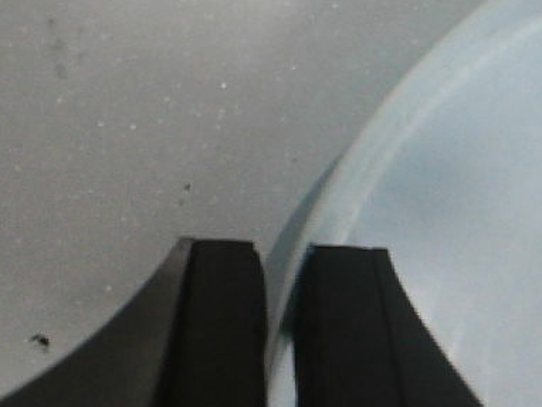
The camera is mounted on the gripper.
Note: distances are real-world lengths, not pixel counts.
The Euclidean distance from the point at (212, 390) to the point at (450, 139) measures 75mm.
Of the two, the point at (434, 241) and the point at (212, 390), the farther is the point at (434, 241).
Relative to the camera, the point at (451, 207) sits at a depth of 137mm.
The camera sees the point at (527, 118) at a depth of 136mm.
